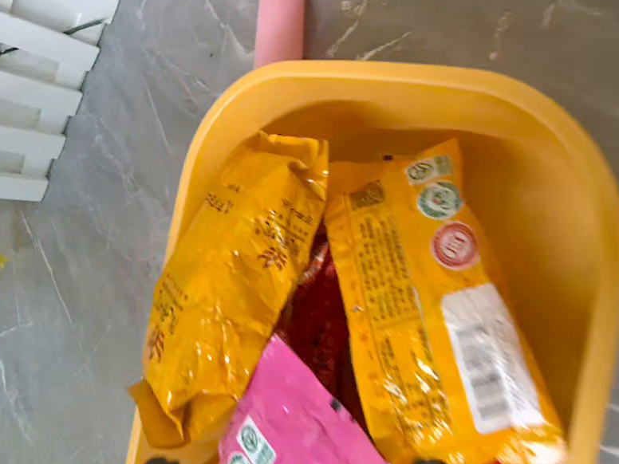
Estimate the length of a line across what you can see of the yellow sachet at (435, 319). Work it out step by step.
True span ≈ 4.8 cm
Endpoints: (351, 345), (501, 300)
Span in pixels = √((501 − 351)² + (345 − 300)²) = 157 px
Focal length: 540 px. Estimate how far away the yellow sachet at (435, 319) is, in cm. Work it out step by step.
Depth = focal length × true span / span in pixels = 540 × 4.8 / 157 = 16.5 cm
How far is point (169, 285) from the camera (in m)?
0.201
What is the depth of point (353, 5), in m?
0.262
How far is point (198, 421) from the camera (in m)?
0.181
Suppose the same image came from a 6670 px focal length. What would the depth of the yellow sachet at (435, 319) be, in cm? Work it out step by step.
Depth = focal length × true span / span in pixels = 6670 × 4.8 / 157 = 203.9 cm
